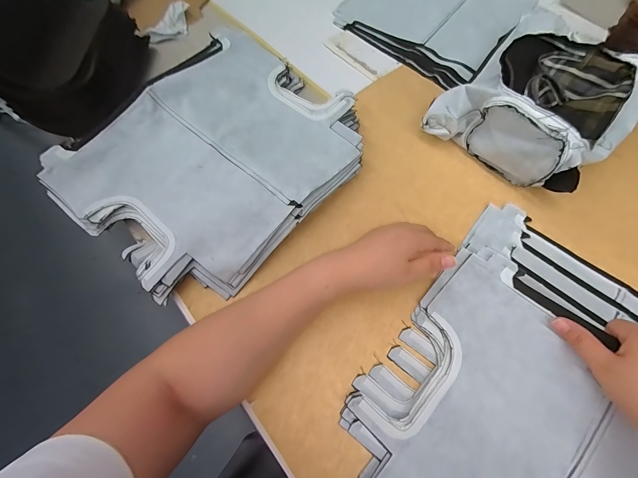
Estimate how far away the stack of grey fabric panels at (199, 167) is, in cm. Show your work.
Opposite edges: (353, 94), (152, 298)
Actual span: about 40.1 cm
Span in the image = sqrt((353 - 152)^2 + (298 - 94)^2) = 286 px
Focal length: about 280 px
Distance from the camera = focal length * actual span / span in the image = 280 * 40.1 / 286 = 39.3 cm
